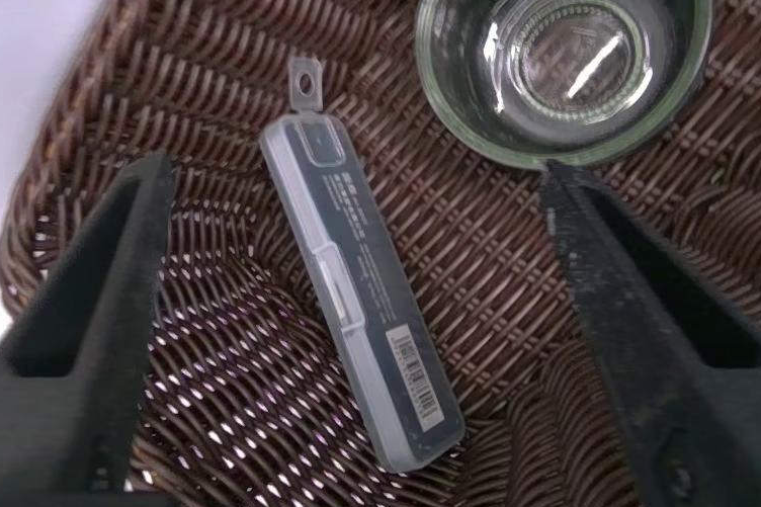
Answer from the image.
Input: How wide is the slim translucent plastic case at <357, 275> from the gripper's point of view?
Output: 31mm
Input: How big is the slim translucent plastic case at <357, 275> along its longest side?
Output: 130mm
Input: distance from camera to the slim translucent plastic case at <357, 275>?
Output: 224mm
